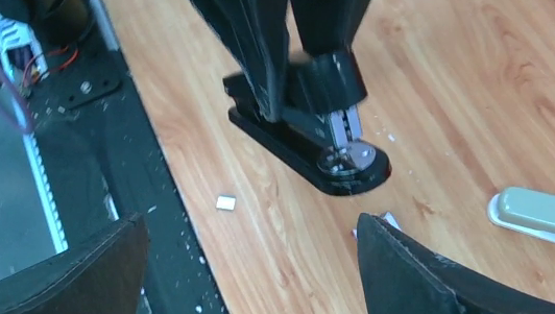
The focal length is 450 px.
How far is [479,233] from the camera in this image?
41.5 centimetres

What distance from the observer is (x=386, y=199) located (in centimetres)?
42.8

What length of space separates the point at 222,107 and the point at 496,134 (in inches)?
10.66

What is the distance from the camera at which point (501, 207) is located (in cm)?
38.9

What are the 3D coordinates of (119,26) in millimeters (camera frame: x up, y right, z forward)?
(149, -182, 506)

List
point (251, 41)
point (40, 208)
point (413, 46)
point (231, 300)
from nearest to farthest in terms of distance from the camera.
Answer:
point (251, 41), point (231, 300), point (40, 208), point (413, 46)

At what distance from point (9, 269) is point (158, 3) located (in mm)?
327

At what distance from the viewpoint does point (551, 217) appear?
0.374 meters

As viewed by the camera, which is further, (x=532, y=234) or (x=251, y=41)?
(x=532, y=234)

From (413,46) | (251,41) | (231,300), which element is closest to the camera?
(251,41)

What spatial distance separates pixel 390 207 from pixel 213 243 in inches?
6.70

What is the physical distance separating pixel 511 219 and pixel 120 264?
0.363 m

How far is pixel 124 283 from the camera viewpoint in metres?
0.120

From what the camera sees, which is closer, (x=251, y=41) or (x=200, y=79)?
(x=251, y=41)

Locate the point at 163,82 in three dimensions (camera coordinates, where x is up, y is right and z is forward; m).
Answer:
(0.080, -0.124, 0.480)

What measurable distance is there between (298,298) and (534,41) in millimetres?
356

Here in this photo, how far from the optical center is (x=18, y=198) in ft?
1.441

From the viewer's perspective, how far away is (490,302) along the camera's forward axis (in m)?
0.073

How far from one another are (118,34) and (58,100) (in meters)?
0.101

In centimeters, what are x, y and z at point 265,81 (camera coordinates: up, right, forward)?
(3.4, -0.6, 20.7)

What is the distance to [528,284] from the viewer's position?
0.398 metres

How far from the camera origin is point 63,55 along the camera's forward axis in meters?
0.484

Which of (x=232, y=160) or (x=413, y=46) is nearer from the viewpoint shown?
(x=232, y=160)
